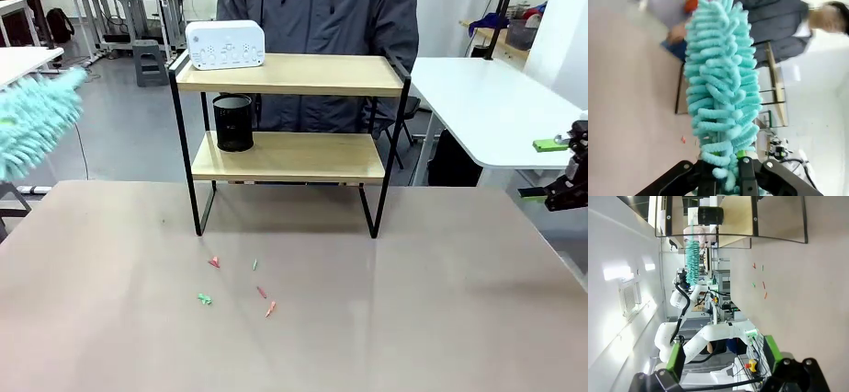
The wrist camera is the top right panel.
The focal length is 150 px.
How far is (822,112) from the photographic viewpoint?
3.087 m

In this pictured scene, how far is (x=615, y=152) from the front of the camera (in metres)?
0.277

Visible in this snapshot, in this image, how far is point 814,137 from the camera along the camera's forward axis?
3028 millimetres

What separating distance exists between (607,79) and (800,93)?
4.049m

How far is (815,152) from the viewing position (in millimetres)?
2903

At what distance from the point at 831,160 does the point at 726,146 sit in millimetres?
4011

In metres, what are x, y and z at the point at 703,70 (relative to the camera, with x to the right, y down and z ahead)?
(-0.012, -0.023, 0.116)

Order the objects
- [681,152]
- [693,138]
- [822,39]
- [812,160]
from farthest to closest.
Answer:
[812,160] > [822,39] > [693,138] > [681,152]

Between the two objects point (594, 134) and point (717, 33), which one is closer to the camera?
point (717, 33)

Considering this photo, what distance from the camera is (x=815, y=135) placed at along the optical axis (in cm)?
302.9

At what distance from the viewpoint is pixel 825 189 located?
97.35 inches

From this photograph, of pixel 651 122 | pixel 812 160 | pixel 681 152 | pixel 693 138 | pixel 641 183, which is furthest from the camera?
pixel 812 160

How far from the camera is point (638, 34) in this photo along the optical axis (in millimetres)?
380

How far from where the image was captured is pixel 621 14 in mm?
311

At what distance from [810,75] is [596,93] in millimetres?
3893

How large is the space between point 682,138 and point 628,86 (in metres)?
0.265

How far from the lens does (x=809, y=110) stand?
3.268m

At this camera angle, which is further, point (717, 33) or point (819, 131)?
point (819, 131)

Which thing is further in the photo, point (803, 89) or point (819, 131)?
point (803, 89)

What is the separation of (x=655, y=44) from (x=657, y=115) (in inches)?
9.33

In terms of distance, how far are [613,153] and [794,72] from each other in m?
3.367

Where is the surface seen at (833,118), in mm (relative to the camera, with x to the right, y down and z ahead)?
(2916, 467, 2909)

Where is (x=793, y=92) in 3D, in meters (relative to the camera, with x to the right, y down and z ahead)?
(1.989, -0.213, 3.560)
